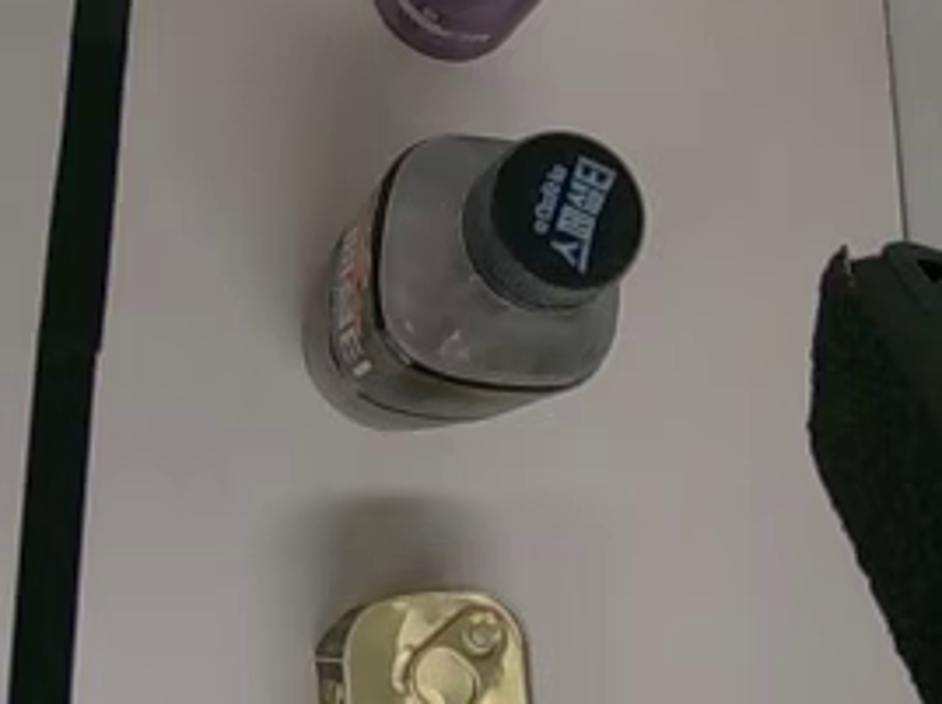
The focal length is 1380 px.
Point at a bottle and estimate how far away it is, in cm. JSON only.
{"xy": [467, 306], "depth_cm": 33.7}
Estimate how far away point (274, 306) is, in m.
0.460
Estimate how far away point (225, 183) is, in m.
0.467
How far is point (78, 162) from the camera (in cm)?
45.5
